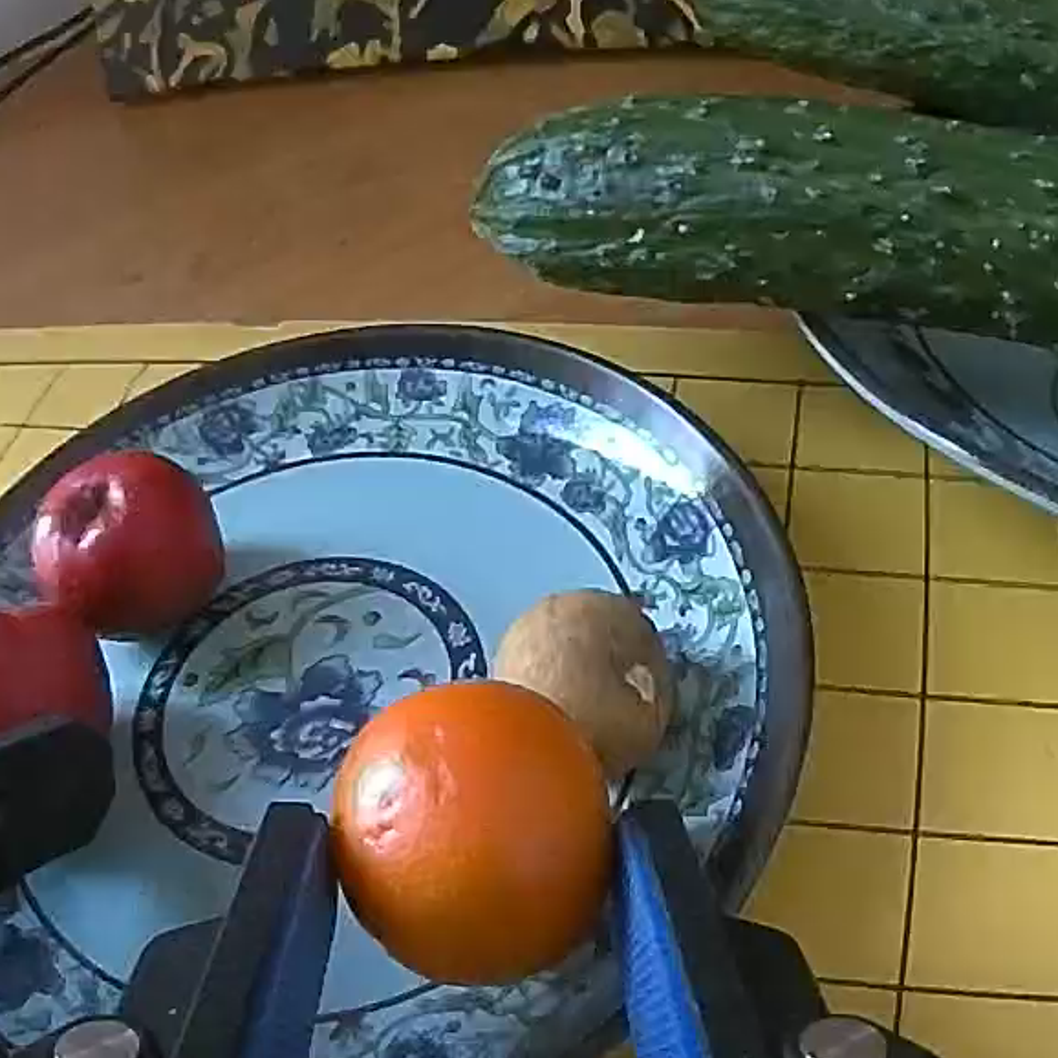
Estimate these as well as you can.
need width of the orange seen at [471, 798] 2.9 cm
Need depth of the small brown fruit seen at [582, 648] from the camera. 13.9 cm
Figure out whether the blue patterned plate seen at [409, 484] or the orange seen at [471, 798] is nearer the camera. the orange
